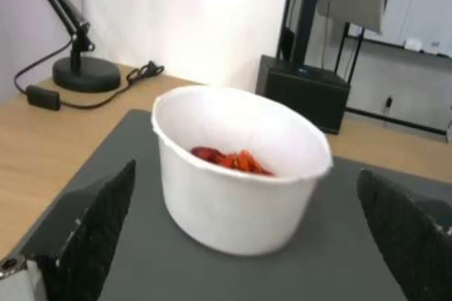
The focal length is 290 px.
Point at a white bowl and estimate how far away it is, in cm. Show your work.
Location: (237, 212)
Edge pixels: (152, 122), (305, 209)
Apparent span = sqrt((305 - 152)**2 + (209 - 122)**2) = 176 px
Real span ~ 19.6 cm
Distance = focal length * real span / apparent span = 290 * 19.6 / 176 = 32.3 cm
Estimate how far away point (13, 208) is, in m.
0.339
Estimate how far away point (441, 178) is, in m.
0.640
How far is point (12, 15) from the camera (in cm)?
75.8
